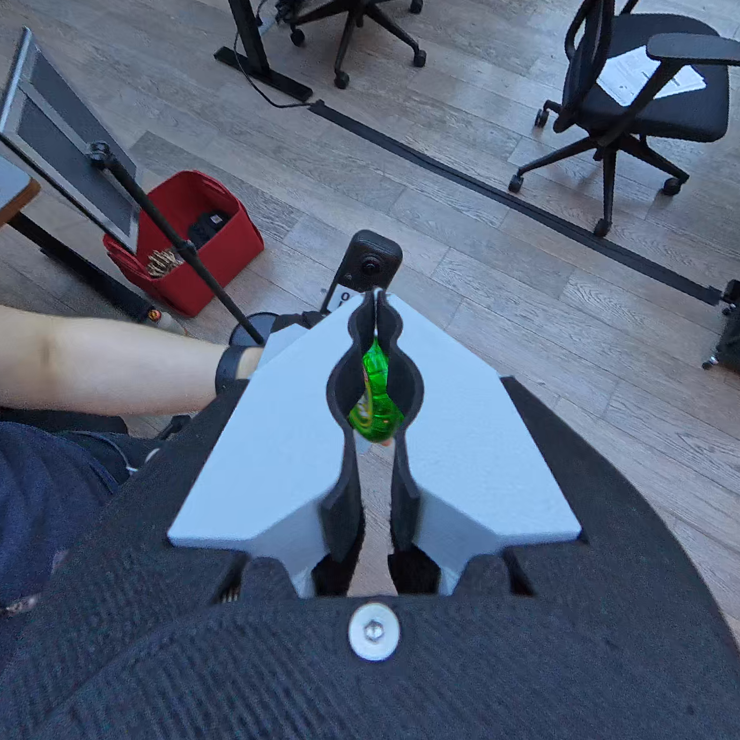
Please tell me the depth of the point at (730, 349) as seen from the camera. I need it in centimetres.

The camera is 136.9 centimetres from the point at (730, 349).

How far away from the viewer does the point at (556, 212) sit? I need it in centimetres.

Estimated at 167.5 centimetres.

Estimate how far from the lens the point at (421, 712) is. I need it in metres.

About 0.047 metres.

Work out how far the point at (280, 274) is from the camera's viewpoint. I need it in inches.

66.2 inches from the camera.

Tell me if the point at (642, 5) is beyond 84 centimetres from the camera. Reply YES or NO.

YES.

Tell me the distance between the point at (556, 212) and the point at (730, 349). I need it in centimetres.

Looks like 77.2 centimetres.

